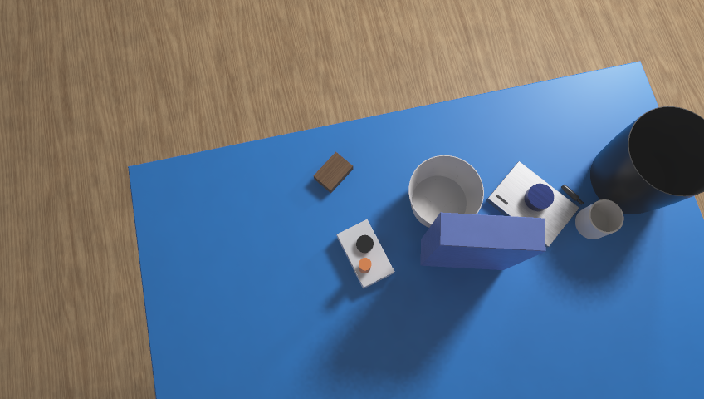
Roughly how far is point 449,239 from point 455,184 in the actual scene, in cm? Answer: about 22.3 centimeters
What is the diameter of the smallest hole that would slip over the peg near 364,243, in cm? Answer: about 2.6 centimeters
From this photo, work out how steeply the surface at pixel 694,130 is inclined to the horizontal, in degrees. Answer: about 89 degrees
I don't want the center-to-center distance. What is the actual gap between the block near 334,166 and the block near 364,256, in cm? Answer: about 6.7 centimeters
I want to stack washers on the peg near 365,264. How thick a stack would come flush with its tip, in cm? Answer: about 3.8 centimeters
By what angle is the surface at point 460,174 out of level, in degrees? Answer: about 81 degrees
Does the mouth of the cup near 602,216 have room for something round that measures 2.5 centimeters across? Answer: yes
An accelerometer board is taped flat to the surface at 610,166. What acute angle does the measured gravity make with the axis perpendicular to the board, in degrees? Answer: about 88 degrees
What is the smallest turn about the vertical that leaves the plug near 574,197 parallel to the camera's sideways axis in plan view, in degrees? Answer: about 46 degrees
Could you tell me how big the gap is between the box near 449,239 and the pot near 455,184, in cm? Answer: about 0.6 centimeters
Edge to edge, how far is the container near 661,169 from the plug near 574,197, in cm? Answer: about 2.7 centimeters
